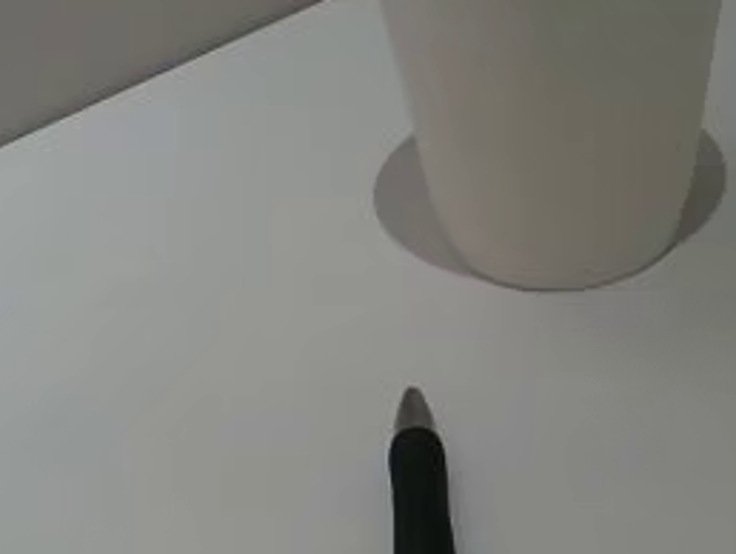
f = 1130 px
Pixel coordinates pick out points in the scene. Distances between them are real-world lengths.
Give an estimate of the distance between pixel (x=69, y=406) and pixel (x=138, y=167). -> 10.1 centimetres
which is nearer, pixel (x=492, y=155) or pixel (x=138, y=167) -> pixel (x=492, y=155)
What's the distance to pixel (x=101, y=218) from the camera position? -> 32.5 centimetres
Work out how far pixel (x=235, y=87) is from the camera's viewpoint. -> 37.3 centimetres
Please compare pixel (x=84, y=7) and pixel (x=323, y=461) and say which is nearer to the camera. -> pixel (x=323, y=461)
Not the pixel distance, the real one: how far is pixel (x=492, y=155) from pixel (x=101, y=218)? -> 13.0 centimetres
